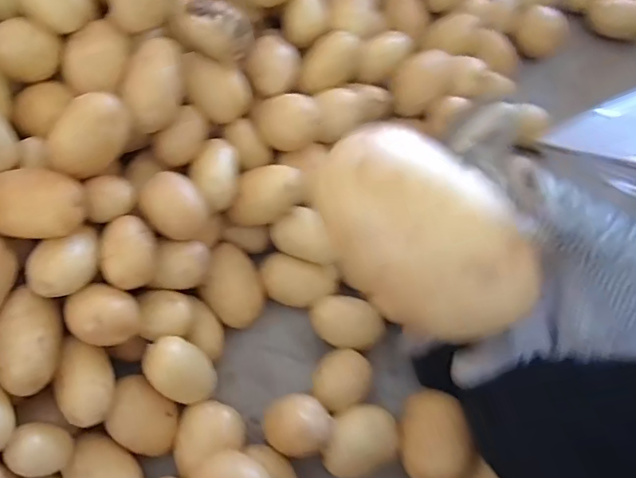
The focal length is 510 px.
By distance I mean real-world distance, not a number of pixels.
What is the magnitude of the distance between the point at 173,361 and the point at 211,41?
1.230 feet

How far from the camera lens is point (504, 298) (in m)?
0.275

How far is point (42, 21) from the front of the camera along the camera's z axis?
533 millimetres

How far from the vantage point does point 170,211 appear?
1.893 ft

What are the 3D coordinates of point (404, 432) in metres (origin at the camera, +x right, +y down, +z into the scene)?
(0.093, 0.223, 0.624)

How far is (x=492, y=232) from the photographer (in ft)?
0.859

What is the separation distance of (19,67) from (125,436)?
1.449ft

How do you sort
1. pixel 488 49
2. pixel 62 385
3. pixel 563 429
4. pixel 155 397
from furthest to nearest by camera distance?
pixel 488 49
pixel 155 397
pixel 62 385
pixel 563 429

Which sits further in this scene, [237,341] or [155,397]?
[237,341]

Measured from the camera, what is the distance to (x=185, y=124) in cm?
62.6

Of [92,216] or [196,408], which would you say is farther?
[196,408]

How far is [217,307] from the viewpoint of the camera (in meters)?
0.660

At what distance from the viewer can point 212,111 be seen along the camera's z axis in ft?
2.162

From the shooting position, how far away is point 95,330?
505mm

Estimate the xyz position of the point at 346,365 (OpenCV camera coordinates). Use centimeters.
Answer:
(2.9, 15.3, 64.2)

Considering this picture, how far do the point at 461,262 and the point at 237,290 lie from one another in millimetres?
444

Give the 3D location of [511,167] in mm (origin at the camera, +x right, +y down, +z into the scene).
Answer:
(242, -94, 725)

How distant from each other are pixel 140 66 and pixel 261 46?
20.1 cm

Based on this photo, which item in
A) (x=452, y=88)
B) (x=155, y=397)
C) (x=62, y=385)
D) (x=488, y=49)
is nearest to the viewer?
(x=62, y=385)

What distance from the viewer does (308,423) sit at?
1.890ft

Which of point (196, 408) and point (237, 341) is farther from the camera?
point (237, 341)

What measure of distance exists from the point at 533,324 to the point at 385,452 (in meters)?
0.327

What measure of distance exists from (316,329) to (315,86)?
1.099ft
